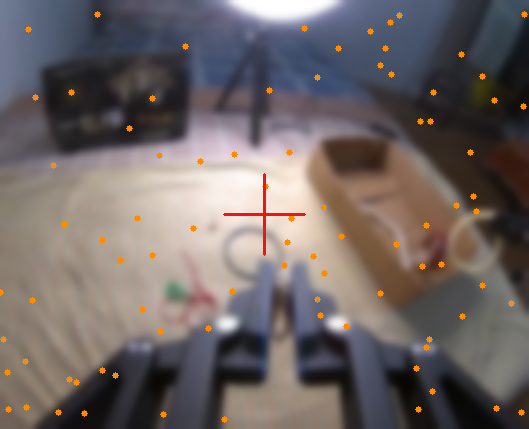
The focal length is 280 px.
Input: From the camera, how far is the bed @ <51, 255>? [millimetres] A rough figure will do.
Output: 258
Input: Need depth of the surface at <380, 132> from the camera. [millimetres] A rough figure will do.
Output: 616
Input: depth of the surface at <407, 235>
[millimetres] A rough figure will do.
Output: 398
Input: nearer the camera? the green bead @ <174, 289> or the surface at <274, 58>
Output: green bead @ <174, 289>
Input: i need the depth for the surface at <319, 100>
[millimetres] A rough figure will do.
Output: 655
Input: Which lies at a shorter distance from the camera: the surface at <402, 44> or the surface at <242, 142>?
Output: surface at <242, 142>
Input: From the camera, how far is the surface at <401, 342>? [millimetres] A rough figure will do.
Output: 284
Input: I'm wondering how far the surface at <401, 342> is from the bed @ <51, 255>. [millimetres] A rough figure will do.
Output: 426
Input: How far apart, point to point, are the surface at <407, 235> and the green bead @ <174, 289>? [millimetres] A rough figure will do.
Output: 342
